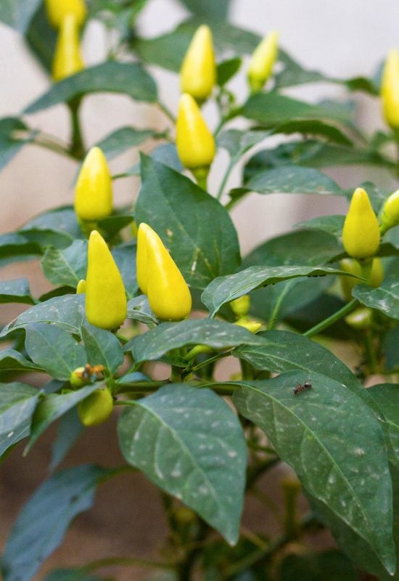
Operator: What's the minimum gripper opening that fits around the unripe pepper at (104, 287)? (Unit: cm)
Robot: 1.2cm
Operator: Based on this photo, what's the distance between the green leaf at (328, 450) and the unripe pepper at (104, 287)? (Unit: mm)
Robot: 88mm
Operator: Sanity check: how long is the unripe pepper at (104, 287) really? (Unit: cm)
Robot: 3.2cm
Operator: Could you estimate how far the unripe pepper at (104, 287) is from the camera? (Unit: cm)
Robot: 33.0cm
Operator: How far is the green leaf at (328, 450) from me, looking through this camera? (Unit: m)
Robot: 0.310m
